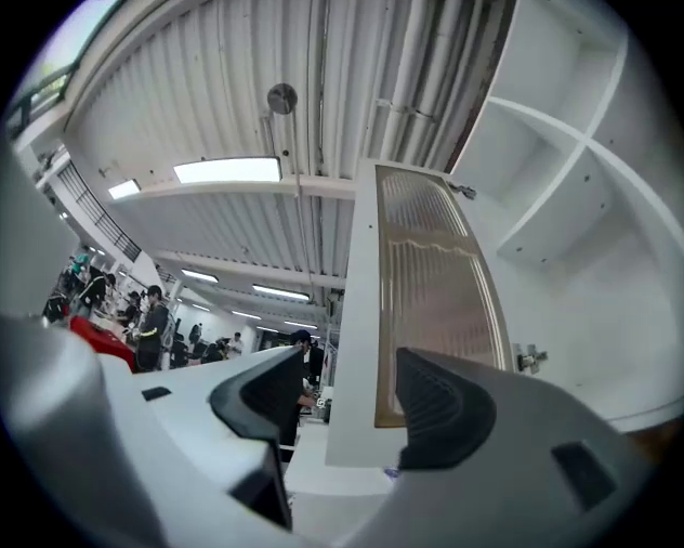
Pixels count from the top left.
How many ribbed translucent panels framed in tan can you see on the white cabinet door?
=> Two
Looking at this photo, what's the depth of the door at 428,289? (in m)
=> about 0.21 metres
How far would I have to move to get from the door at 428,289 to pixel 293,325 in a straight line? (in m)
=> about 4.27 metres
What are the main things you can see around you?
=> White cabinet with shelves, cabinet door, hinges, gripper fingers, ceiling lights, pipes, people
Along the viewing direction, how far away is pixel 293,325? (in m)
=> about 4.04 metres
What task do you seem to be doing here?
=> Possibly opening or closing a cabinet door
